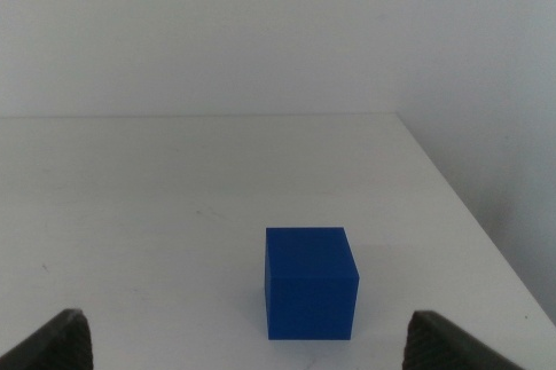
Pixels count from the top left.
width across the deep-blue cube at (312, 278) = 5.2 cm
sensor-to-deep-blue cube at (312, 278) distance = 29.3 cm
